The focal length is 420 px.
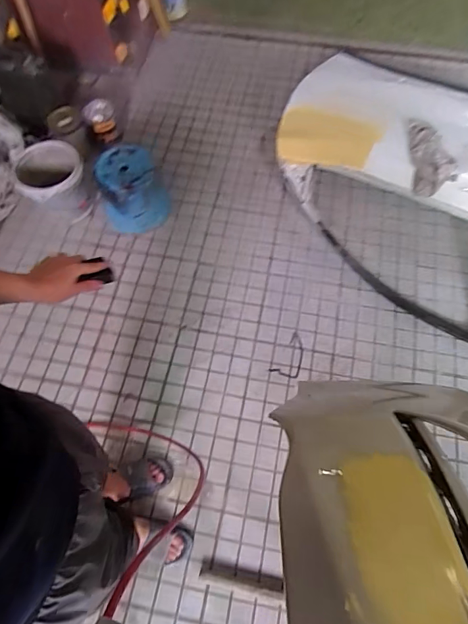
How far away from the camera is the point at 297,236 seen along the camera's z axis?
187.5 cm

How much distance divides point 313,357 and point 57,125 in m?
1.653

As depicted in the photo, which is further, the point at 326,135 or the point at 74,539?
the point at 326,135

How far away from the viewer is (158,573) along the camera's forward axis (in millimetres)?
1400

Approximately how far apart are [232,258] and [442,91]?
1.346 metres

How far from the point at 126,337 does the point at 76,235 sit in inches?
22.21

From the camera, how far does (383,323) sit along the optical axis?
1707 mm

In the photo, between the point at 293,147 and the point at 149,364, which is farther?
the point at 293,147

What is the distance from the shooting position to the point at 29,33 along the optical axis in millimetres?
2113

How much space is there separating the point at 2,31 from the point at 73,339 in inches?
63.95

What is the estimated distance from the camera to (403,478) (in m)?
0.561

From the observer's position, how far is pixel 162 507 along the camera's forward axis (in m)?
1.479

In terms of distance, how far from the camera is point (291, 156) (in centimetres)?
191.1

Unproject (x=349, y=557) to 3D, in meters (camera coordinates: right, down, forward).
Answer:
(0.138, 0.292, 0.510)

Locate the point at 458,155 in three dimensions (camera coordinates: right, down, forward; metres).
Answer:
(0.977, -0.681, 1.793)

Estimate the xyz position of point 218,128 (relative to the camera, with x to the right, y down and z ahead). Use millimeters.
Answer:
(-78, -945, 2150)

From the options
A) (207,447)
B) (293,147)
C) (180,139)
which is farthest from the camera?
(180,139)

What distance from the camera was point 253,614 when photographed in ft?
4.393

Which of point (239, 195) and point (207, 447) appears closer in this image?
point (207, 447)

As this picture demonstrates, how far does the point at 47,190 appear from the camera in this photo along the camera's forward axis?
1783 millimetres

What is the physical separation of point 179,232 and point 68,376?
78.0 centimetres

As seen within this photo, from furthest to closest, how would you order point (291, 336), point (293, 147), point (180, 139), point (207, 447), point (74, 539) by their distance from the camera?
point (180, 139), point (293, 147), point (291, 336), point (207, 447), point (74, 539)

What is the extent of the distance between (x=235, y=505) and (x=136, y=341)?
2.405 ft
